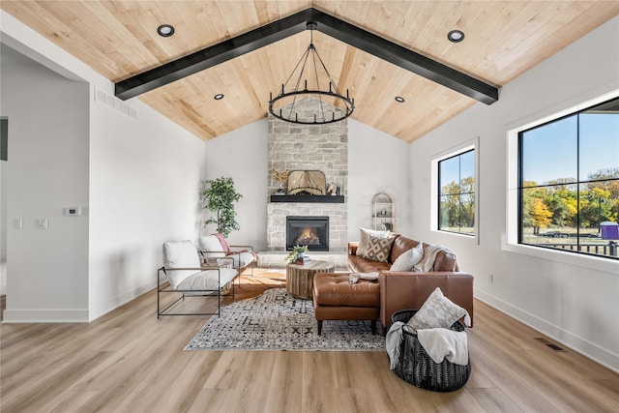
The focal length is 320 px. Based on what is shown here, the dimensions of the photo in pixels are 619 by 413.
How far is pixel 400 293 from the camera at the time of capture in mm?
2965

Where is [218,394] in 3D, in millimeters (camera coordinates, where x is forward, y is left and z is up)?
(2184, 624, -1280)

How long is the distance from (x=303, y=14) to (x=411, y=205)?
480 cm

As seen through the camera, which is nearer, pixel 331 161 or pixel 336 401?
pixel 336 401

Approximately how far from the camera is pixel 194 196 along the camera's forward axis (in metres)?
6.77

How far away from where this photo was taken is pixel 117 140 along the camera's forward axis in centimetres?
402

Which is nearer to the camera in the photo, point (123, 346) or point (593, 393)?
point (593, 393)

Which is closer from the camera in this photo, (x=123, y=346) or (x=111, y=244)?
(x=123, y=346)

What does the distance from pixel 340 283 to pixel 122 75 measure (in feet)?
11.7

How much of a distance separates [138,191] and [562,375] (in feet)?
16.5

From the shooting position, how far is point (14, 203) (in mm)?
3498

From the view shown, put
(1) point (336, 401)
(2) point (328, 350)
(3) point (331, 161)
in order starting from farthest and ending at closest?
(3) point (331, 161)
(2) point (328, 350)
(1) point (336, 401)

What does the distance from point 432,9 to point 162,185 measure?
446 cm

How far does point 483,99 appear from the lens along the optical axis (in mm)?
4043

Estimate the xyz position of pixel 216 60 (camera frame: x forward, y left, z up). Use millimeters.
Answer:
(3945, 1150, 1800)

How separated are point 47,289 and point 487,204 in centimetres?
538

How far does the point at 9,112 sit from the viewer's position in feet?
11.6

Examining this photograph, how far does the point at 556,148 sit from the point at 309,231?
4.81 meters

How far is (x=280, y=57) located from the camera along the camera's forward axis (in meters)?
4.96

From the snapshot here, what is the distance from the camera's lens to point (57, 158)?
3516mm

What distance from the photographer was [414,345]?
227 centimetres

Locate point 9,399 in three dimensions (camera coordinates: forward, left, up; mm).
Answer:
(2107, 1977, -1274)

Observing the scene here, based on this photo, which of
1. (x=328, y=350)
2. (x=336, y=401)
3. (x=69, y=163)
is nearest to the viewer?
(x=336, y=401)
